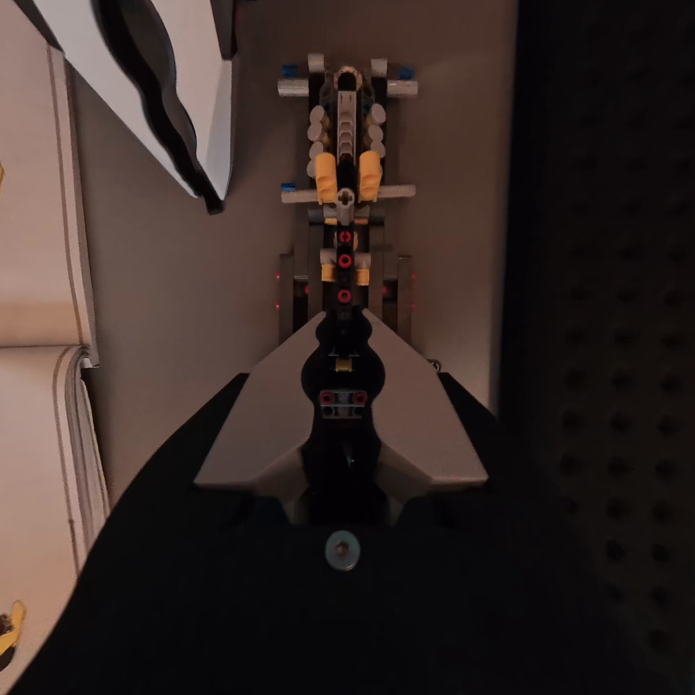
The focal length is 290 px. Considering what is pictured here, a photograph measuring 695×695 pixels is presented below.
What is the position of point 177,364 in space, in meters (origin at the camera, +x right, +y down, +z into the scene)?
(-0.099, 0.010, 0.169)

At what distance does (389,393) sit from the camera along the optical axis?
0.088 m

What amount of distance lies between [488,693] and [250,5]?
0.280 m

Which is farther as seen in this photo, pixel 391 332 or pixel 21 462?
pixel 21 462

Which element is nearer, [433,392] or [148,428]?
[433,392]

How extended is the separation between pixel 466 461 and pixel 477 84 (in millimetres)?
206

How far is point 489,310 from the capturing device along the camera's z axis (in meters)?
0.168

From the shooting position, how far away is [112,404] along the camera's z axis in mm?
170

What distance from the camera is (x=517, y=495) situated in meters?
0.062

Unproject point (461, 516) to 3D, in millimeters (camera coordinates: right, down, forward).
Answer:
(23, 34, 58)

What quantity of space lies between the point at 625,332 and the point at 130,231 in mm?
272

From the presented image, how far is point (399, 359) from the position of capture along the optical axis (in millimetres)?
102

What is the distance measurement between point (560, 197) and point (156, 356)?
0.767 feet

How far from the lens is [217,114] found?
5.00 inches

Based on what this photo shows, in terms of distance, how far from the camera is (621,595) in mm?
146

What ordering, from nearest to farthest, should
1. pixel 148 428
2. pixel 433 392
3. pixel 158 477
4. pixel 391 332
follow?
1. pixel 158 477
2. pixel 433 392
3. pixel 391 332
4. pixel 148 428

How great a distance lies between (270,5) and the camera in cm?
16.6

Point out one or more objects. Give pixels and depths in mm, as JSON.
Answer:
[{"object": "booklet", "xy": [34, 376], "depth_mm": 153}]
